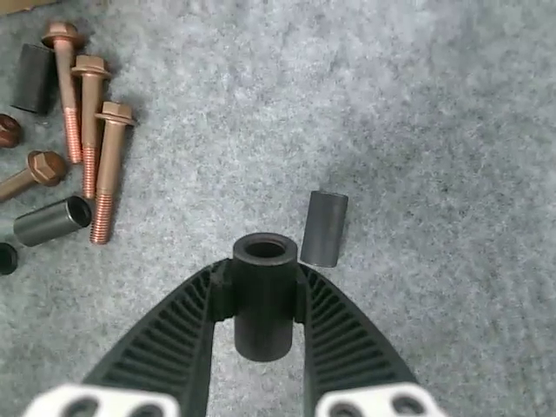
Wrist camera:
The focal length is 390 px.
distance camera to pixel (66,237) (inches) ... 8.6
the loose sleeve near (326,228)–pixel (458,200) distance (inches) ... 2.6
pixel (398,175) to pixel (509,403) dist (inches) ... 4.6
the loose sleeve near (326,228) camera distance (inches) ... 7.1
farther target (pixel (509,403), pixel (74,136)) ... pixel (74,136)
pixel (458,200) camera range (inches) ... 7.4
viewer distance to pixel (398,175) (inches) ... 7.5
